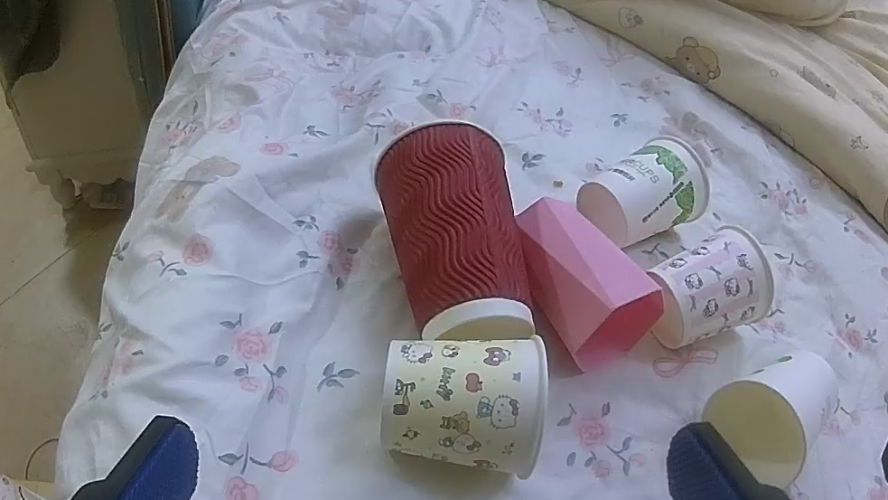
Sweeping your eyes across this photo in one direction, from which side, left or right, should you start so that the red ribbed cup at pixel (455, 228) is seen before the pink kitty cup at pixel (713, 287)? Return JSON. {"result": "left"}
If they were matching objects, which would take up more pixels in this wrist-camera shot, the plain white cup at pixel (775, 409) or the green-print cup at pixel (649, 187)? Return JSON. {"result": "the plain white cup"}
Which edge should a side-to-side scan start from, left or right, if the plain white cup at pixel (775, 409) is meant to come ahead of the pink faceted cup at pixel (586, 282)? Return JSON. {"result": "right"}
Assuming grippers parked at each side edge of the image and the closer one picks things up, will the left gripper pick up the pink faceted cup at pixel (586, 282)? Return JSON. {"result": "no"}
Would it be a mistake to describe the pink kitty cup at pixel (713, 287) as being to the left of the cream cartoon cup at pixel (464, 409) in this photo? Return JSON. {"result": "yes"}
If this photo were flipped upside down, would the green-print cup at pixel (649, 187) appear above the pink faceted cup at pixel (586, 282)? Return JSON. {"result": "no"}
